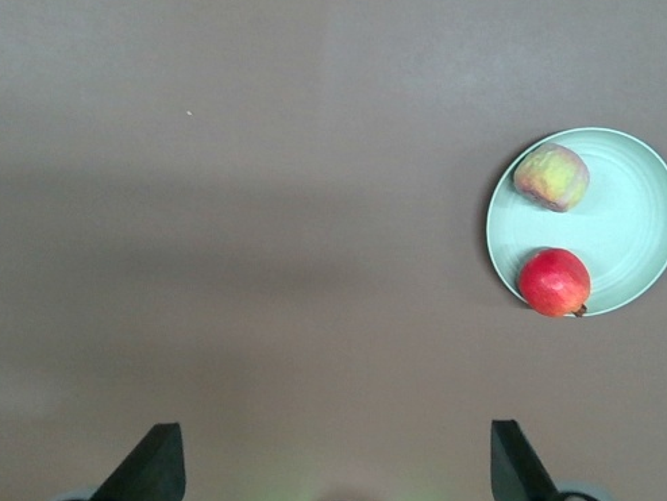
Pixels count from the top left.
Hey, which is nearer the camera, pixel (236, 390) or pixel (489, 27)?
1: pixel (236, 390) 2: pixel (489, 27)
2
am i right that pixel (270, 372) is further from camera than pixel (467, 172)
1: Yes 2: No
1
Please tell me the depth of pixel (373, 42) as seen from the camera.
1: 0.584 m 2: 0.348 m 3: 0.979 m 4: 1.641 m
1
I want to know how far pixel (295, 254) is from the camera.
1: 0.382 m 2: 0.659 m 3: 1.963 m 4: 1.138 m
2
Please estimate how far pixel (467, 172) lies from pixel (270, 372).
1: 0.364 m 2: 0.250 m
1
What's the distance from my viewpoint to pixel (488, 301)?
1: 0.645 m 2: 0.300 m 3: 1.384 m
1
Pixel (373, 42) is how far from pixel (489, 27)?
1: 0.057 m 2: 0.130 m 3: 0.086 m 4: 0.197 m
2
